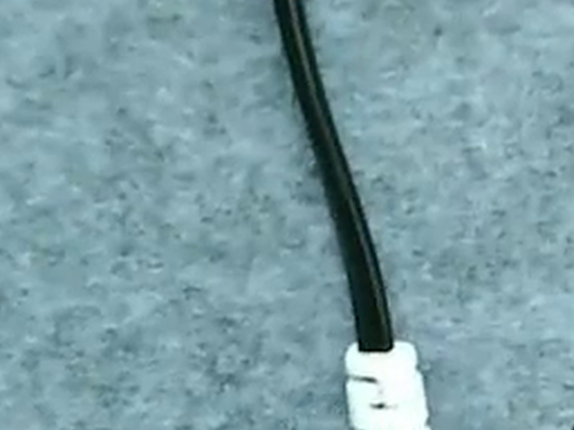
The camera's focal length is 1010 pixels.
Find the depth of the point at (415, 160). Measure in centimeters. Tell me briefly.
The point at (415, 160) lies at roughly 12.1 centimeters from the camera.

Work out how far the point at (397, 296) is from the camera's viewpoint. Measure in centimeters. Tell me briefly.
From where the picture was taken, the point at (397, 296) is about 12.7 centimeters away.

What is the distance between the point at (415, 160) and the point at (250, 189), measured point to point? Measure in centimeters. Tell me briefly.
The point at (415, 160) and the point at (250, 189) are 2.0 centimeters apart.

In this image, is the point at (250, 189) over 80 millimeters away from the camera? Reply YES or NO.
YES

